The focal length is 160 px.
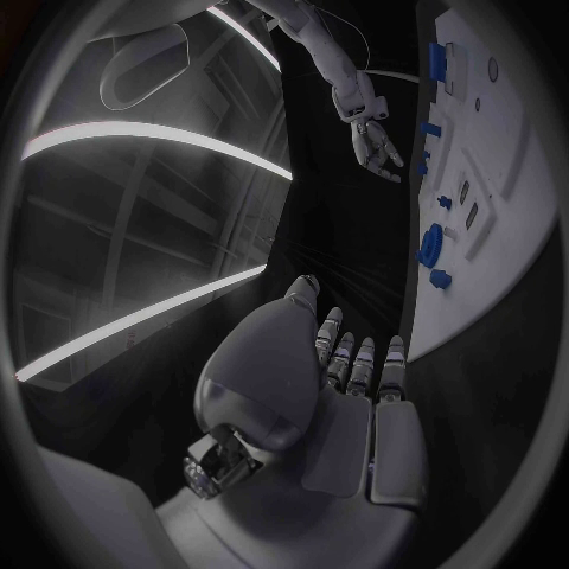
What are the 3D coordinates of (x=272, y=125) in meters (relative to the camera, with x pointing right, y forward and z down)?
(-0.266, 2.303, -2.219)

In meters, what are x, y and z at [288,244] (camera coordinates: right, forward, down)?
(0.010, 1.371, -0.275)

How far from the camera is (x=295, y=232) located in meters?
1.346

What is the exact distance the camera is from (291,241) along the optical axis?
135.9 cm

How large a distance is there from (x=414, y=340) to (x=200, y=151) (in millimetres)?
2438

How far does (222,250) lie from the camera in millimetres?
2244

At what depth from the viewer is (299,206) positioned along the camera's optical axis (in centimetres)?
136.8

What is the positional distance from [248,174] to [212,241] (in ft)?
3.243

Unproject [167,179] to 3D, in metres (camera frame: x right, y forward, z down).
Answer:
(-1.396, 1.449, -0.988)

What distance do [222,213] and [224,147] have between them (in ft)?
3.255

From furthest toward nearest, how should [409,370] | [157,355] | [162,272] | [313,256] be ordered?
[162,272] → [313,256] → [157,355] → [409,370]

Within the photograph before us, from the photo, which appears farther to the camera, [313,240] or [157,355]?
[313,240]

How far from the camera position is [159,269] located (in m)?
1.637

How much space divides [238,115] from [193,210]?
1318mm

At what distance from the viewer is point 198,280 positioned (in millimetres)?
2150

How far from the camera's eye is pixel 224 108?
63.70 inches

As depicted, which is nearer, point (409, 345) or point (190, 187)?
point (409, 345)

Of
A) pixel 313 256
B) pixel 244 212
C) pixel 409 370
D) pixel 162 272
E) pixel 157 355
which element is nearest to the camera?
pixel 409 370

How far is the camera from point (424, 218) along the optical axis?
0.214 m

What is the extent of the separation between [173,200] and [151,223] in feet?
1.135

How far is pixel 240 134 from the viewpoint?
78.24 inches

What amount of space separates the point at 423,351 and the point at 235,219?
8.246 ft

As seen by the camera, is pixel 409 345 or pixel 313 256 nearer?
pixel 409 345
